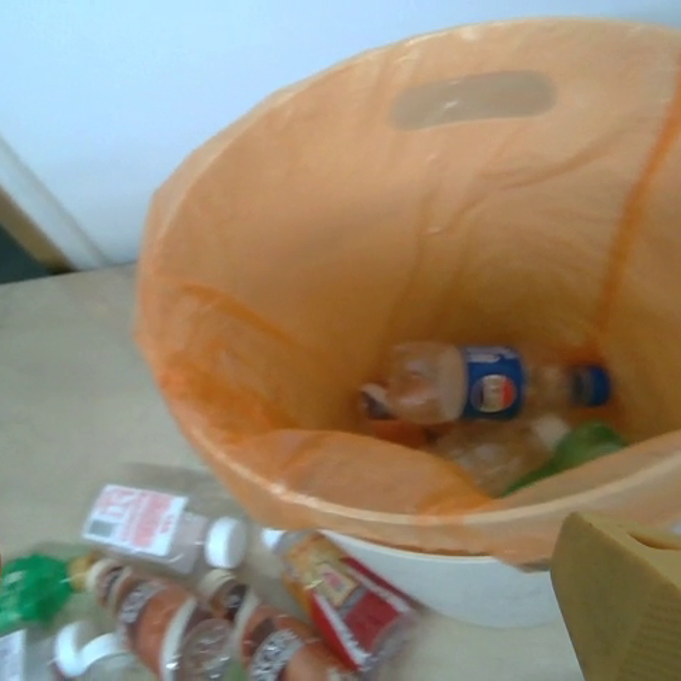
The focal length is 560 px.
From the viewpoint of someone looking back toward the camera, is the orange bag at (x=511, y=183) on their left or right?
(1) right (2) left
2

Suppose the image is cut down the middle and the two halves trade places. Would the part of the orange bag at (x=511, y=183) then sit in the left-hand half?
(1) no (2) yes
2

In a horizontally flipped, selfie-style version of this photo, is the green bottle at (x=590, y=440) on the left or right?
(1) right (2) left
2

